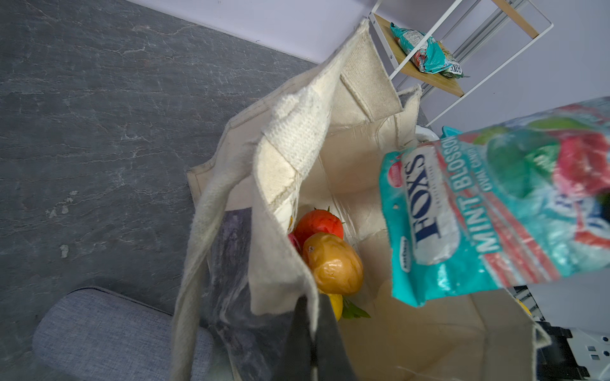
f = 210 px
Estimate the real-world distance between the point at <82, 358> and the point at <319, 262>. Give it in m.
0.236 m
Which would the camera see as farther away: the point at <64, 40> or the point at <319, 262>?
the point at <64, 40>
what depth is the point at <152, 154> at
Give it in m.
0.329 m
